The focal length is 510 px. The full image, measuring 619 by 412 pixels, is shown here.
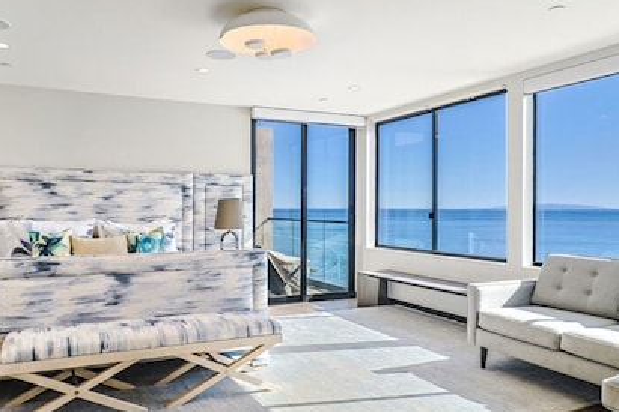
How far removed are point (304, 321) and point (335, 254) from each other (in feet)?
5.98

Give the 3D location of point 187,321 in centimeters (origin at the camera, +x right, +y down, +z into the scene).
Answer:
(-75, 70, 305)

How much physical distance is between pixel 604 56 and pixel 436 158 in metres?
2.18

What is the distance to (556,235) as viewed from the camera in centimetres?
482

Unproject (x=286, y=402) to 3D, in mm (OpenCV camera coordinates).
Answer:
(-140, 1196, 3072)

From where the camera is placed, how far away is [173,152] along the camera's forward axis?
5.81 m

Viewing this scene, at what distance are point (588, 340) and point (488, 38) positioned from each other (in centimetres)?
220

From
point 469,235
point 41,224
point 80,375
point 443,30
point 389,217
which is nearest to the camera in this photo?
point 80,375

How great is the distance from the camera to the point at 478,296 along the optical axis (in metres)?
3.84

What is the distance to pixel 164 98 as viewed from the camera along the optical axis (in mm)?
5712

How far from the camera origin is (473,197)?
5.68m

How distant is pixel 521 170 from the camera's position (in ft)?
15.8

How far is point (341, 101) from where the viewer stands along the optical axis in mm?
6006

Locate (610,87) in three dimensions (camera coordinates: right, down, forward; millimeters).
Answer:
(2632, -1034, 4578)

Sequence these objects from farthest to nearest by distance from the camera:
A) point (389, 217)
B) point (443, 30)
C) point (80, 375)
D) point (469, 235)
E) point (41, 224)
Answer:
point (389, 217), point (469, 235), point (41, 224), point (443, 30), point (80, 375)

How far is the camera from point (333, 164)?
277 inches

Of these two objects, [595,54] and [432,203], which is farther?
[432,203]

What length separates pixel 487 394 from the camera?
3284 millimetres

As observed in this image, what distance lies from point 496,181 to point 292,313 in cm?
263

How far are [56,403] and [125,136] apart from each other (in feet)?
11.6

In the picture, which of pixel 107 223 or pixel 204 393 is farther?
pixel 107 223

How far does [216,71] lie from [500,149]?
118 inches

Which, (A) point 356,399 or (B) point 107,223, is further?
(B) point 107,223
